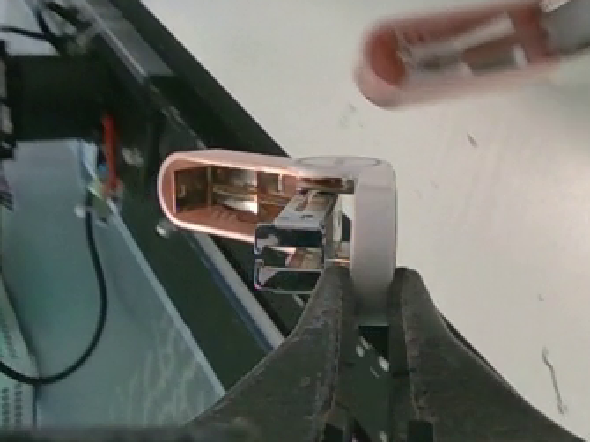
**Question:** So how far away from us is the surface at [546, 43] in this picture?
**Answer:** 8 inches.

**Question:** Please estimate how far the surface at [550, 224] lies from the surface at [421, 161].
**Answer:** 3 inches.

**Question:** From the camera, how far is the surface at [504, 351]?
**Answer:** 11 inches.

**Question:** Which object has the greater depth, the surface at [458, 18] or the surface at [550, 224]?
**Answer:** The surface at [550, 224].

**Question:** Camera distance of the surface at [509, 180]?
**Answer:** 10 inches.

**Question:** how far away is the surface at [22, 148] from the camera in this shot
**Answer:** 32 inches.

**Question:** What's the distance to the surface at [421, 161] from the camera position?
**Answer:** 12 inches.

